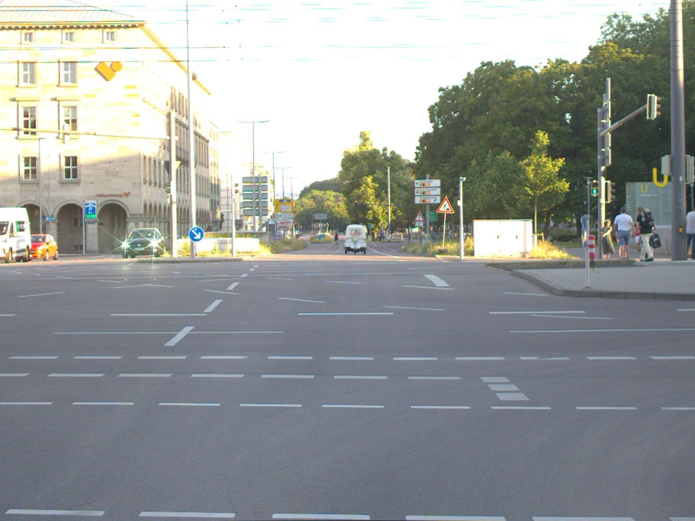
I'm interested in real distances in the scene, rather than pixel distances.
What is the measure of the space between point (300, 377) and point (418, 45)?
22.3m

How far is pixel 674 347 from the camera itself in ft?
57.6

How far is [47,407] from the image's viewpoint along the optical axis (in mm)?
12260

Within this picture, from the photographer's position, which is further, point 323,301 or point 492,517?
point 323,301

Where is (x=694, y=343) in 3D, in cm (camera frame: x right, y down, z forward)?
(419, 99, 1801)

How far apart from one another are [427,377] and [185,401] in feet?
10.2

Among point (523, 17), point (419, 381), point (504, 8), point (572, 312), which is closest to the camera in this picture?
point (419, 381)

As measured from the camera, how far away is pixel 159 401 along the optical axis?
12.6 metres

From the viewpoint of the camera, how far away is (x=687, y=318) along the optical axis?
2122 centimetres

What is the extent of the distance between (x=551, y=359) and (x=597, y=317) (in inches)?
221

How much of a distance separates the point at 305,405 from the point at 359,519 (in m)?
4.49

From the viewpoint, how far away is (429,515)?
8.02 m

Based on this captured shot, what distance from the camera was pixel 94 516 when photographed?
7795 mm

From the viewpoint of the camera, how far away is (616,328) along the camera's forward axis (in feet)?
66.2

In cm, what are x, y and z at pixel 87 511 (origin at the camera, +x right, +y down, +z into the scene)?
(-141, 135, 807)

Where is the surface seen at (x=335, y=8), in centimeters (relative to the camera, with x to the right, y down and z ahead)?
(-30, -605, 3602)

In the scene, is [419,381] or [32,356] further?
[32,356]

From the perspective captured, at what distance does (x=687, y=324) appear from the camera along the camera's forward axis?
20.5 m

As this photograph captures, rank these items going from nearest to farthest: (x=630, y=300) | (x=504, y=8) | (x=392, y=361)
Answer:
(x=392, y=361) → (x=630, y=300) → (x=504, y=8)

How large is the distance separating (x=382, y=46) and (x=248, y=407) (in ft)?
80.7

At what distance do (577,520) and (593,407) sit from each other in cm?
464

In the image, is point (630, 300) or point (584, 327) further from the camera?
point (630, 300)

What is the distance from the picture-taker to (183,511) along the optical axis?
8.01 meters
